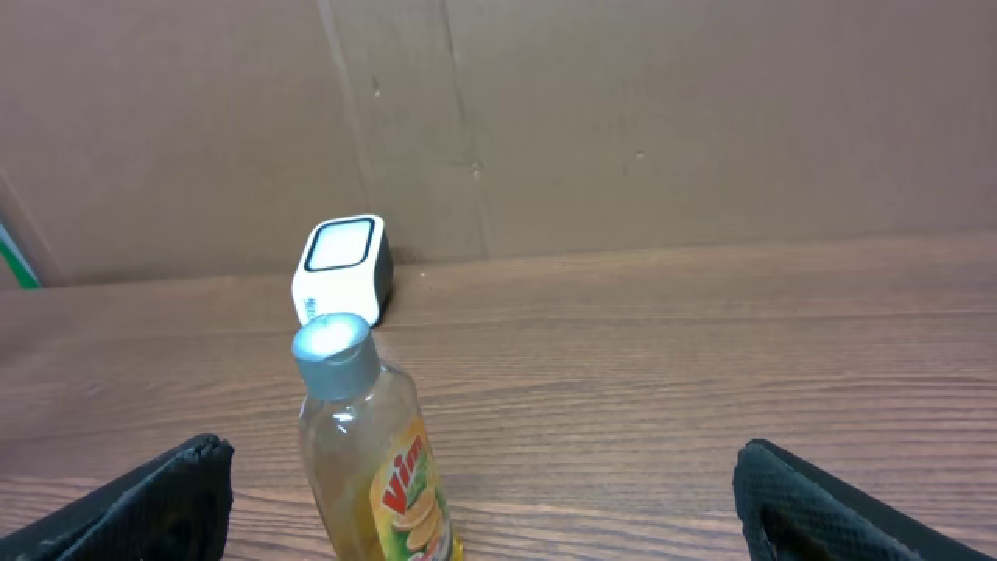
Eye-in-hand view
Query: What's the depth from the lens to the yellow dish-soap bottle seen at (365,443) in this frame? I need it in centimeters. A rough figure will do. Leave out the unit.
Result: 21
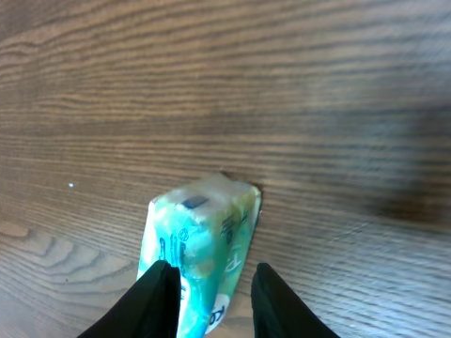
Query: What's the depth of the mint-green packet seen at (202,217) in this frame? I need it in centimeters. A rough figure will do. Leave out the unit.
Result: 10
